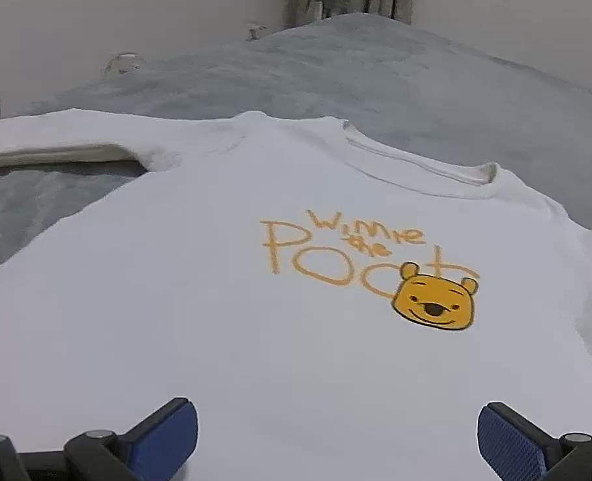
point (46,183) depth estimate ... 13 in
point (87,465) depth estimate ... 3 in
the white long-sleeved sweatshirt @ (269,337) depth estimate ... 9 in
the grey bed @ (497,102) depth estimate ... 29 in
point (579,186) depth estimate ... 18 in
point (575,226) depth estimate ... 14 in
